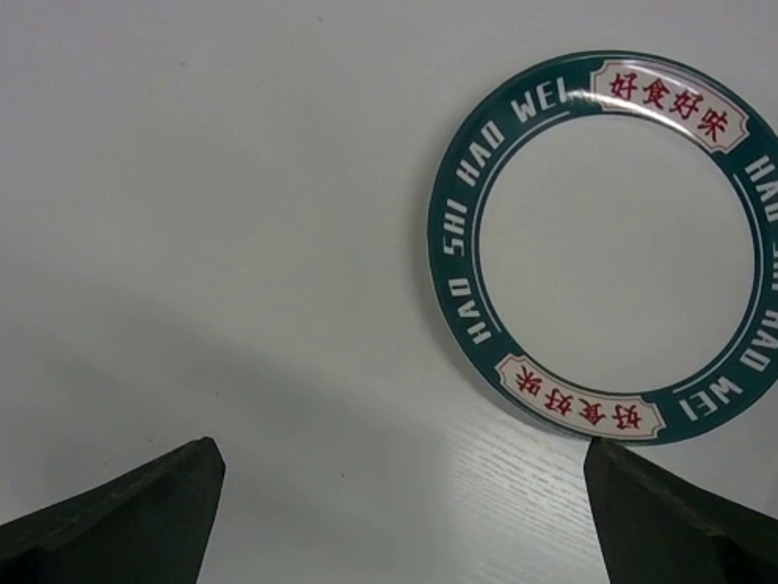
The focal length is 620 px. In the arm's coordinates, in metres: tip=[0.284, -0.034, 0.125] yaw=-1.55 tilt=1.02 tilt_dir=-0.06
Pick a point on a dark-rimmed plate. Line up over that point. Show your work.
Dark-rimmed plate: pixel (621, 247)
Going straight down, the gripper lands at: (376, 460)
Gap right in the picture ~ 0.113 m
Gap up in the picture ~ 0.097 m
Picture right, in the arm's axes = (cos(yaw), sin(yaw)) = (cos(-1.55), sin(-1.55)) = (0.021, -1.000)
Picture up, in the arm's axes = (-sin(yaw), cos(yaw)) = (1.000, 0.021)
Move = gap right * picture right + gap up * picture up = 0.113 * (0.021, -1.000) + 0.097 * (1.000, 0.021) = (0.099, -0.111) m
Target = tip + move = (0.284, -0.034) + (0.099, -0.111) = (0.383, -0.145) m
Distance to move = sqrt(0.099**2 + (-0.111)**2) = 0.149 m
Lined up to begin with (within 0.02 m)? 0.149 >= 0.02, so no
